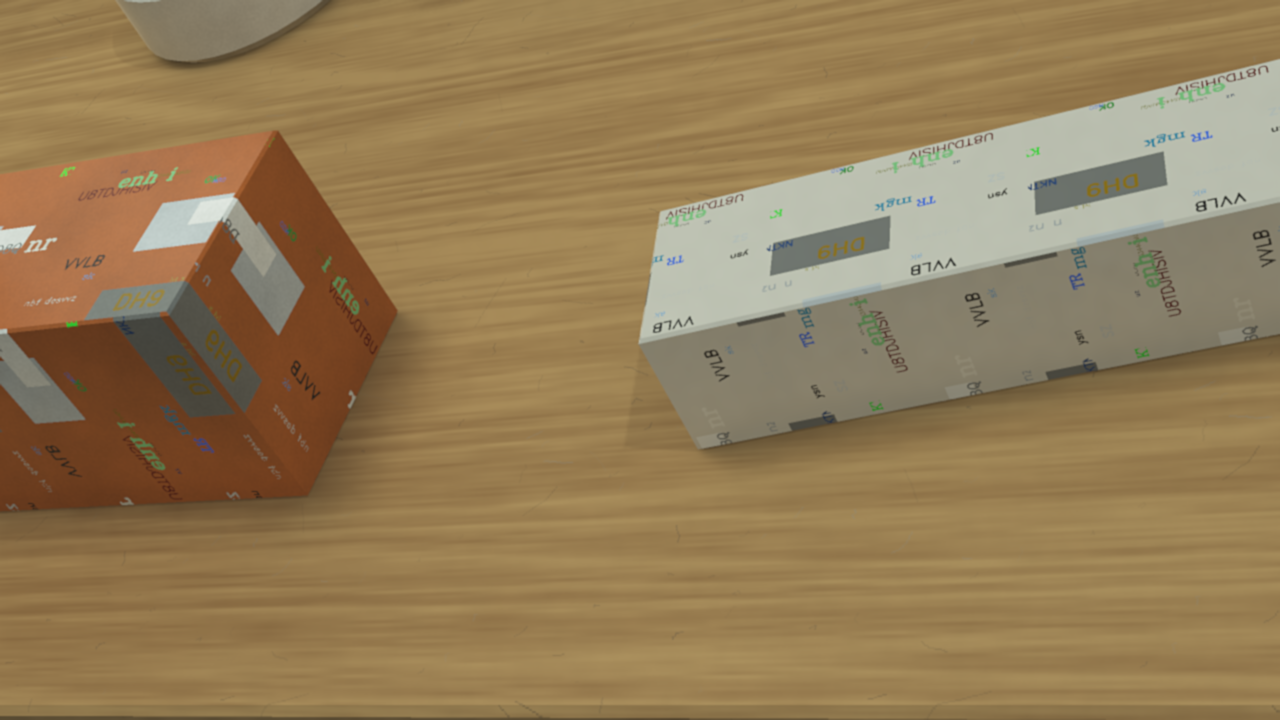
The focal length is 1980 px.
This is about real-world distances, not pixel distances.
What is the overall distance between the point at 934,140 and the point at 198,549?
0.222m

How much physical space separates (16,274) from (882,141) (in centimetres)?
23.2

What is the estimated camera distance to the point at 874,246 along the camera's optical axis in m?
0.439

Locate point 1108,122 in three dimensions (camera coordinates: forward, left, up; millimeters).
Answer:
(437, -104, 52)

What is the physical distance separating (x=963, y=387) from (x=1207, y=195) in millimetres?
71

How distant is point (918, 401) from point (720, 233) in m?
0.061

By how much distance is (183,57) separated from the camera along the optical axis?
720 millimetres

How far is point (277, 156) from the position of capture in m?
0.519

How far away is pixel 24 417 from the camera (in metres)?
0.530

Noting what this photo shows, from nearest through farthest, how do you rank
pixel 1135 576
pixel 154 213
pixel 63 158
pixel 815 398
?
pixel 1135 576
pixel 815 398
pixel 154 213
pixel 63 158

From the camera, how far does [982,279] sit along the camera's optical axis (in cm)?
42.4

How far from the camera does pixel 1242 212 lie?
1.322 feet

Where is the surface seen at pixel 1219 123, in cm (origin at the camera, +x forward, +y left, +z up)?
(42.2, -12.4, 5.1)

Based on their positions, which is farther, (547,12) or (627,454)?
(547,12)

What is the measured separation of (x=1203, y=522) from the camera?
1.310 feet

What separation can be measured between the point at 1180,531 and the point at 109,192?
29.5 cm

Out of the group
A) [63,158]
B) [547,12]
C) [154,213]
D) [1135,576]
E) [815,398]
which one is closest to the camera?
[1135,576]

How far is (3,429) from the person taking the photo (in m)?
0.537

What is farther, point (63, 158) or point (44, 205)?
point (63, 158)

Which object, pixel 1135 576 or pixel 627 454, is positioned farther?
pixel 627 454

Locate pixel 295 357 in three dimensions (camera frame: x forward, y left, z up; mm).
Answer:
(519, 90, 1)

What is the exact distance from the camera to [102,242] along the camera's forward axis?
1.685 feet

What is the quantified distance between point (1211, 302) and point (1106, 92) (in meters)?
0.102
